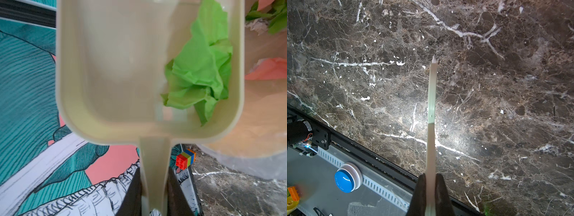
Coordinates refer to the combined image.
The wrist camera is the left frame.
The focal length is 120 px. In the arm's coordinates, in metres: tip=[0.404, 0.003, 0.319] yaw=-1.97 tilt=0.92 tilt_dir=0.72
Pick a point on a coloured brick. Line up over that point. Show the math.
Coloured brick: at (185, 159)
Spot straight below the gripper: (248, 116)
Gap right in the image ≈ -0.147 m
Gap up in the image ≈ -0.146 m
Image right, in the arm's axes = (cos(yaw), sin(yaw)) = (cos(-1.97), sin(-1.97)) = (-0.389, -0.921)
Image up, in the arm's axes = (-sin(yaw), cos(yaw)) = (0.921, -0.389)
Move = gap right * image right + gap up * image up = -0.147 * (-0.389, -0.921) + (-0.146) * (0.921, -0.389) = (-0.077, 0.192) m
New position = tip + move = (0.404, 0.003) + (-0.077, 0.192) = (0.327, 0.195) m
Length of the move = sqrt((-0.077)^2 + 0.192^2) = 0.207 m
Lined up to begin with (within 0.02 m)? 0.207 >= 0.02, so no
